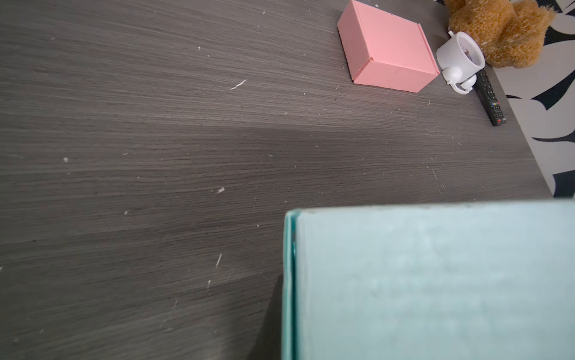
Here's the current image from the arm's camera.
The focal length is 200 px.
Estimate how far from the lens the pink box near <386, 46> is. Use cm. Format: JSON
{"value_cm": 29.4}

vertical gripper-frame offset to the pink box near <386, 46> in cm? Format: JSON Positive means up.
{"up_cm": 10.9}

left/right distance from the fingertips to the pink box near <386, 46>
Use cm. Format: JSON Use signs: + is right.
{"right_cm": 13.7}

